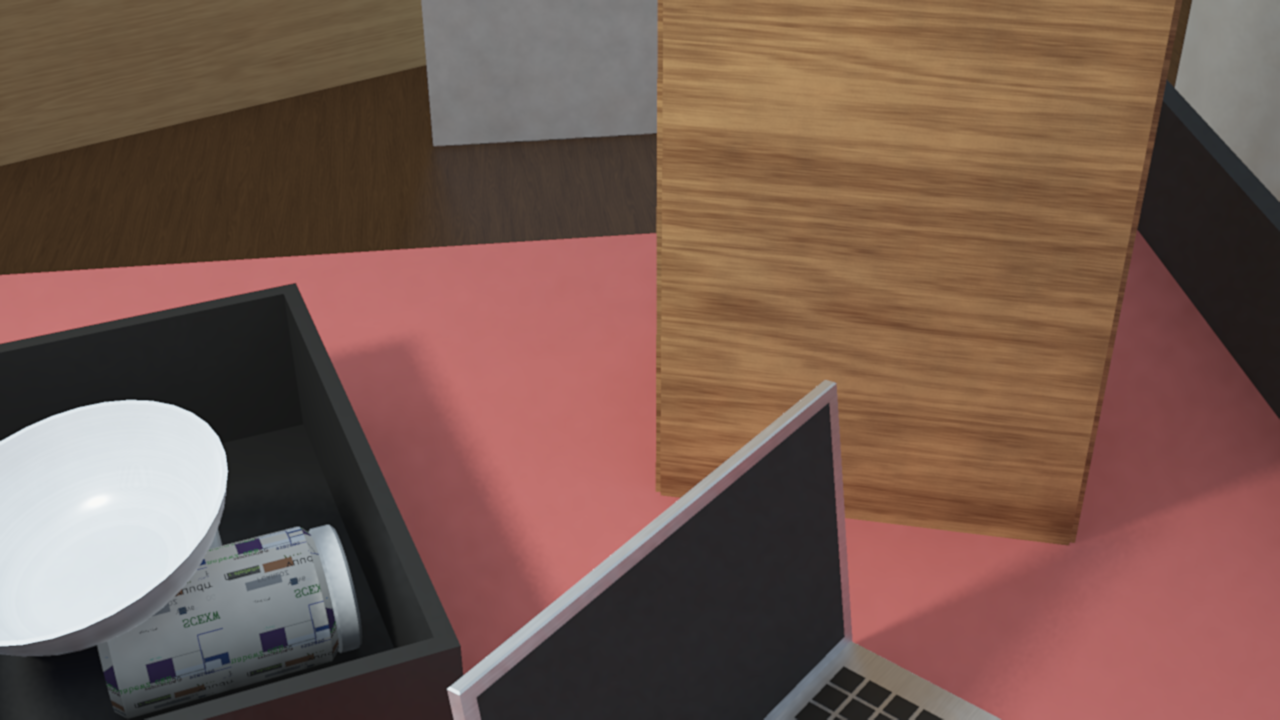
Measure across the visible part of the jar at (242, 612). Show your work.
Real size ≈ 14.9 cm
Endpoints: (99, 653), (352, 582)
Size in pixels = √((352 − 99)² + (653 − 582)²) = 263 px
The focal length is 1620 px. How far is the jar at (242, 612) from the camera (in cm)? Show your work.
Depth = focal length × real size / size in pixels = 1620 × 14.9 / 263 = 91.8 cm
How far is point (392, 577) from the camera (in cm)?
97.0
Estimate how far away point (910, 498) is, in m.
1.120
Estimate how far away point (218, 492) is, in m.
0.937
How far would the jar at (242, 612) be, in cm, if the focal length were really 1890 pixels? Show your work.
Depth = focal length × real size / size in pixels = 1890 × 14.9 / 263 = 107.1 cm
